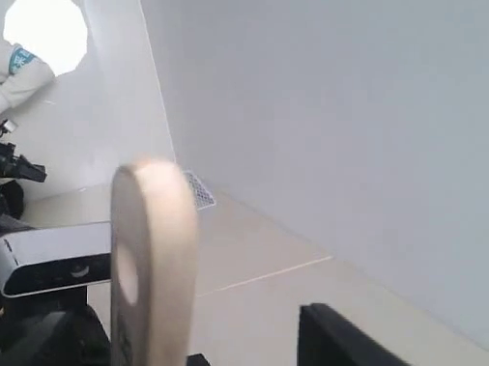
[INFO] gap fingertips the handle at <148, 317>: 0.039 meters
